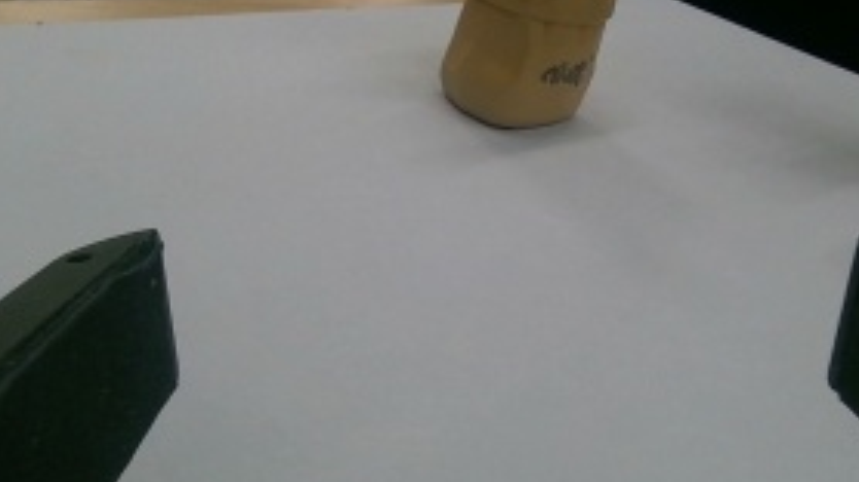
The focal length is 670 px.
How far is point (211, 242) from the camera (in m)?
0.237
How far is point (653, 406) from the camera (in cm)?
21.2
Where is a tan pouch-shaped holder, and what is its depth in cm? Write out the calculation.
Position in the image: (526, 38)
Edges: (457, 17), (595, 63)
Apparent span = √((595 - 457)² + (63 - 17)²) = 145 px
Actual span ≈ 7.7 cm
Depth = focal length × actual span / apparent span = 670 × 7.7 / 145 = 35.6 cm
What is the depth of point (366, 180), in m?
0.290
